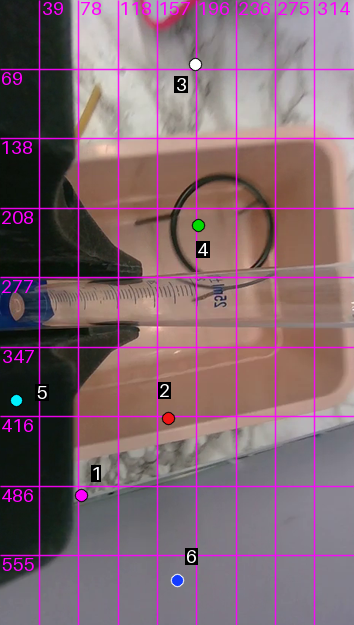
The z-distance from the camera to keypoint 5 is 2.9 centimeters.
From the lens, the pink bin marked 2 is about 26.4 centimeters away.
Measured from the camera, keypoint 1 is 39.3 centimeters away.
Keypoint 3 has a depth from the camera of 35.0 centimeters.
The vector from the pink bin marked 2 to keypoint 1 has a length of 21.7 centimeters.
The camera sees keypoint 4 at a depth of 36.9 centimeters.
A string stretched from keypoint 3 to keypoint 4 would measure 16.8 centimeters.
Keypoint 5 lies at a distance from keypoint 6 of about 36.6 centimeters.
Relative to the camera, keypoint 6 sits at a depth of 30.2 centimeters.
